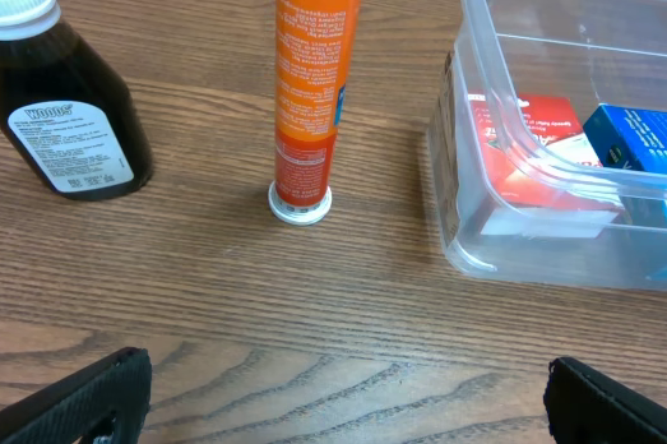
**If the image is cropped to the columns between its right edge and the orange tube's center, is the dark bottle located at (58, 96)'s center inside the crop?
1. no
2. yes**
1. no

**Looking from the camera, should the label 'the orange tube is on the right of the dark bottle located at (58, 96)' be rejected?
1. no
2. yes**
1. no

**To move the white cap located at (1, 15) to the centre of the picture, should it be slid left or right?
1. left
2. right**
2. right

